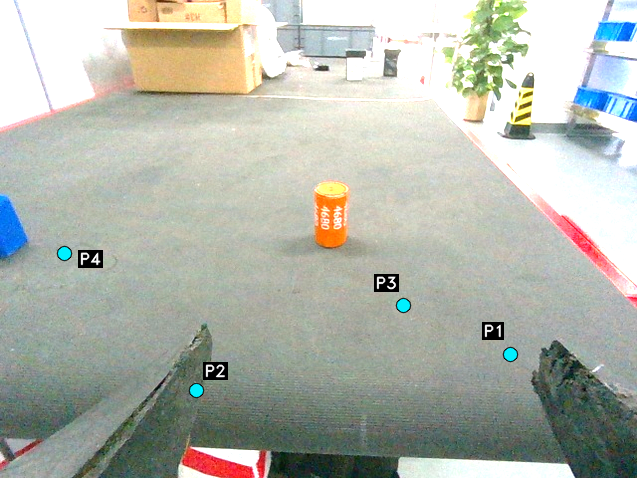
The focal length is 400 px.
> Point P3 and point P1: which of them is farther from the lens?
point P3
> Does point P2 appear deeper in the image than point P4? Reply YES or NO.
NO
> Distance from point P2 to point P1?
37.0cm
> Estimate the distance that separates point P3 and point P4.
45.5cm
